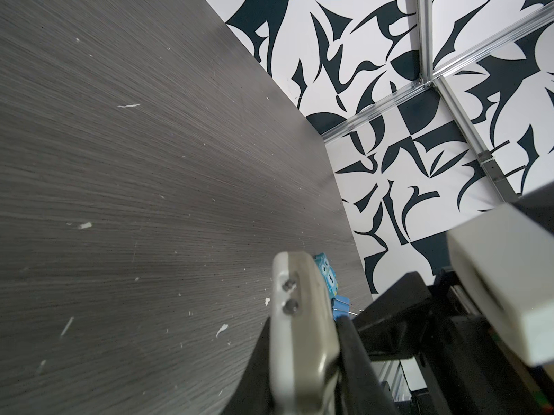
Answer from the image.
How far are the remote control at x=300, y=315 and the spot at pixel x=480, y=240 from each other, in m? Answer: Approximately 0.059 m.
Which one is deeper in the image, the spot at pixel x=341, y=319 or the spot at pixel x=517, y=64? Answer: The spot at pixel x=517, y=64, it's more distant.
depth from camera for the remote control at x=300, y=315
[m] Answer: About 0.071 m from the camera.
